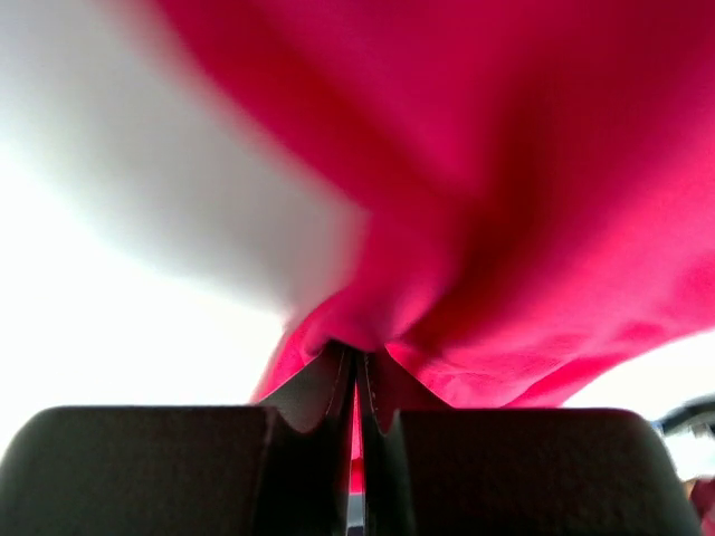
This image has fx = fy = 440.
[request] What depth would a depth sensor at the camera report for the shirt at (536,168) (inches)? Tell me briefly.
[reply] Maybe 4.3 inches.
[request] If I'm looking through this camera, how far away is point (249,251) (inches)? Tell me briefly.
[reply] Maybe 4.5 inches.
[request] Does point (665,249) appear deeper in the image than point (555,94)?
[reply] Yes
[request] How far is point (430,152) from where the picture was taken (inches)? Answer in a sentence.
[reply] That's 4.0 inches.
[request] Tell me the distance between the camera and point (523,515). [inches] Tell me briefly.
[reply] Looks like 1.1 inches.
[request] Give me the depth of point (476,146). [inches] Tell me briefly.
[reply] 4.1 inches, roughly.
